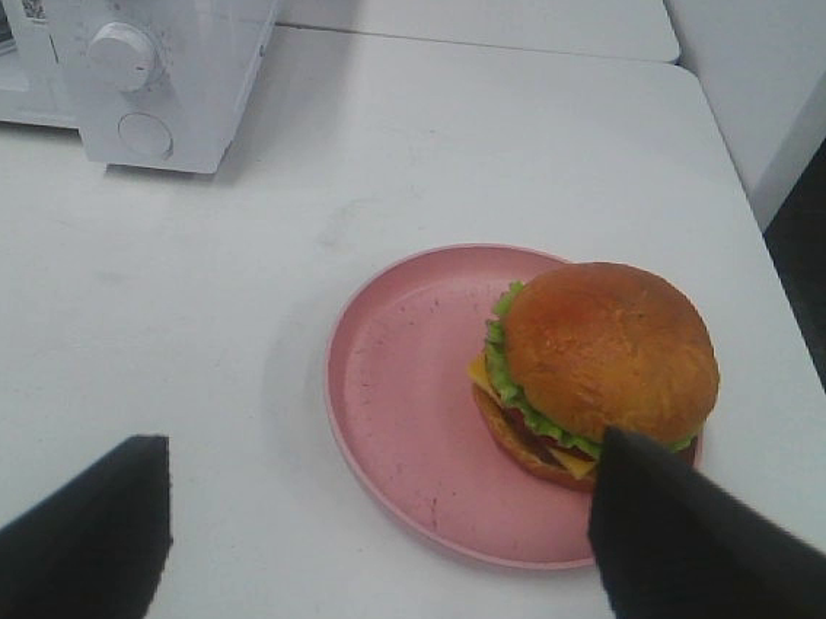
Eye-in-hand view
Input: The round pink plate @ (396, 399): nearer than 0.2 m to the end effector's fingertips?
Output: No.
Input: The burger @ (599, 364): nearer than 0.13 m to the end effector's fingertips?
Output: No.
